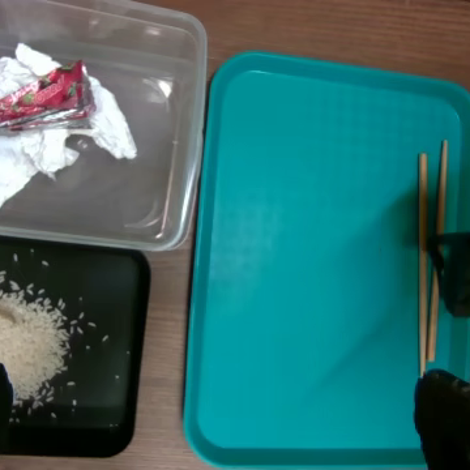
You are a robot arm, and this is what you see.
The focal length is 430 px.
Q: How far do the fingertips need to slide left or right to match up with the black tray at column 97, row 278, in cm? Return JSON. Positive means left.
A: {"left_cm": 11.5}
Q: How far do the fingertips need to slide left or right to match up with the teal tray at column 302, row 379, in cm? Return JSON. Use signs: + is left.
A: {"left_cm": -8.8}
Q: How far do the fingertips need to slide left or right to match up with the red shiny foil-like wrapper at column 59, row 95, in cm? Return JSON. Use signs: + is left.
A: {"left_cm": 13.6}
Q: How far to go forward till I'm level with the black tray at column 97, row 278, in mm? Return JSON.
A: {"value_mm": 277}
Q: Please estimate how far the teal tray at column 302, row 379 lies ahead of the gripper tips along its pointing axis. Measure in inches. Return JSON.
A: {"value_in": 10.1}
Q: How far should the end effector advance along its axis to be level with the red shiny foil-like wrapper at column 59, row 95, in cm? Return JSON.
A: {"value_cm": 30.9}
